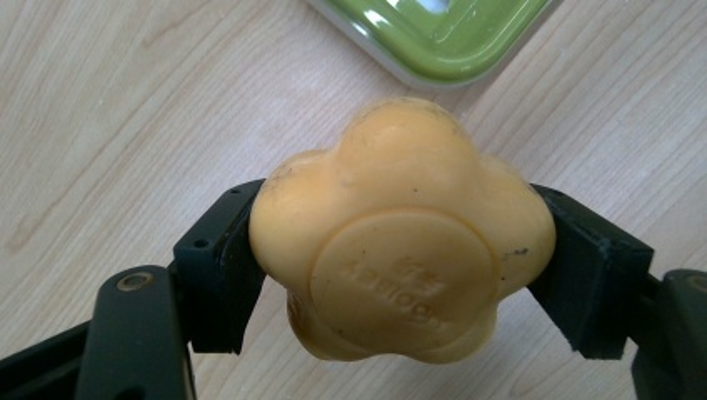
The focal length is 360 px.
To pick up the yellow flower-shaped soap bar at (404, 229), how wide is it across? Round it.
About 5 cm
